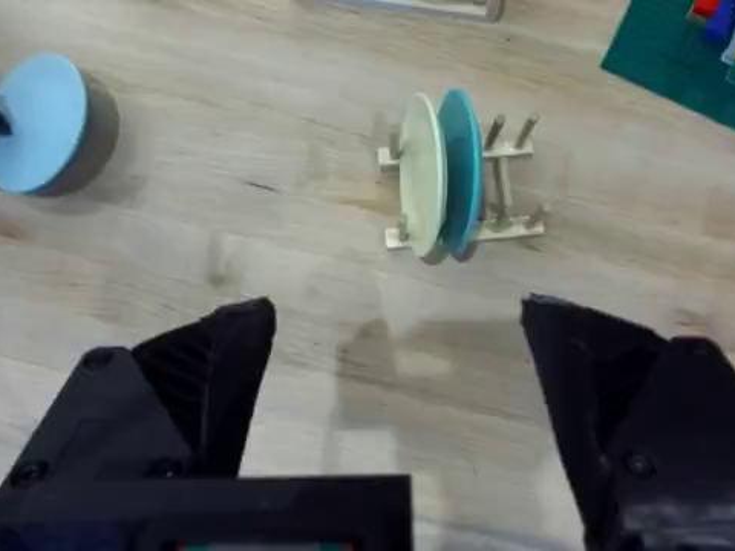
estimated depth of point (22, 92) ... 46.3 cm
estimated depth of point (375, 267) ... 45.3 cm
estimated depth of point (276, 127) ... 47.2 cm
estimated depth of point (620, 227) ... 45.0 cm
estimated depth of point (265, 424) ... 44.0 cm
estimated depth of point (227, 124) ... 47.4 cm
